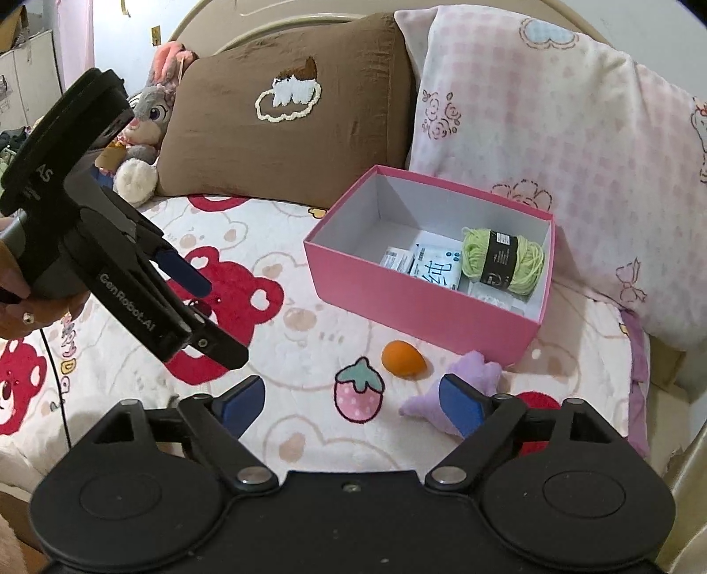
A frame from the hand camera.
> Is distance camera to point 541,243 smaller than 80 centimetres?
yes
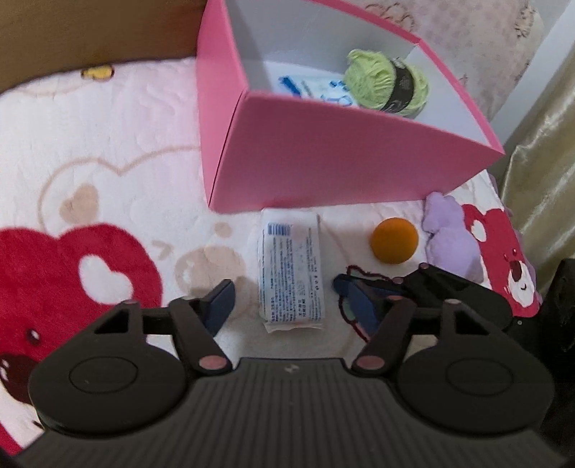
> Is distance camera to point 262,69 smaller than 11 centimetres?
no
